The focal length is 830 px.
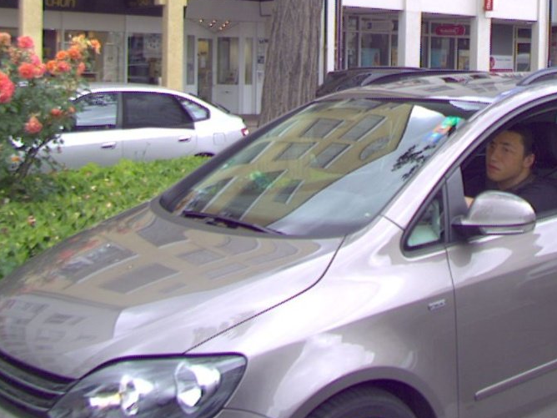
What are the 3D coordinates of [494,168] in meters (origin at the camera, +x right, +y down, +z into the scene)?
(0.99, -0.17, 3.71)

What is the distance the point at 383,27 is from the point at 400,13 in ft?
3.60

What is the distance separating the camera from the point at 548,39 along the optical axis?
26.8m

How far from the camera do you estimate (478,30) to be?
976 inches

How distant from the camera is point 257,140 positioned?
394 centimetres

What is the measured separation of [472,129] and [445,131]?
4.5 inches

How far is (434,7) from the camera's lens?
23.6m

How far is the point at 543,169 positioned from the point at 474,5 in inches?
881

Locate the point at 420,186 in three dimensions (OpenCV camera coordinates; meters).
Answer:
(0.76, -0.11, 4.36)

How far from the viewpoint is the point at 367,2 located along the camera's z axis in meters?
22.1

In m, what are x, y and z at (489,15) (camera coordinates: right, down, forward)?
(6.57, -5.76, 24.85)

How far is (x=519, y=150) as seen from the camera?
3.48 meters

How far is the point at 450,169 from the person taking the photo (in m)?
4.83

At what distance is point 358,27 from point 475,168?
2187 cm

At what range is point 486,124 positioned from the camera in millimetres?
2949

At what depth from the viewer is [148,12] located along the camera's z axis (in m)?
21.0
